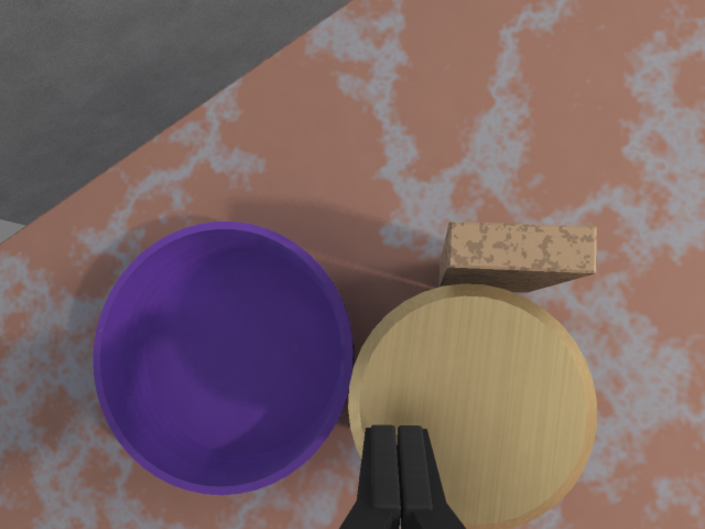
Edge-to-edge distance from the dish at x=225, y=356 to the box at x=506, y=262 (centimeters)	4
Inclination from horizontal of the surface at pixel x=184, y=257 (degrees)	76
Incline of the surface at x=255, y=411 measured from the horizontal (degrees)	0
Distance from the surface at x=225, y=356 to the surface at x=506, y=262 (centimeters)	17
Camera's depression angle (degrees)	81
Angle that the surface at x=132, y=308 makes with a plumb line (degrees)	11
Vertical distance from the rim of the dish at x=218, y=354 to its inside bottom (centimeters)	3
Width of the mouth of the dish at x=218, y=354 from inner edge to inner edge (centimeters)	12
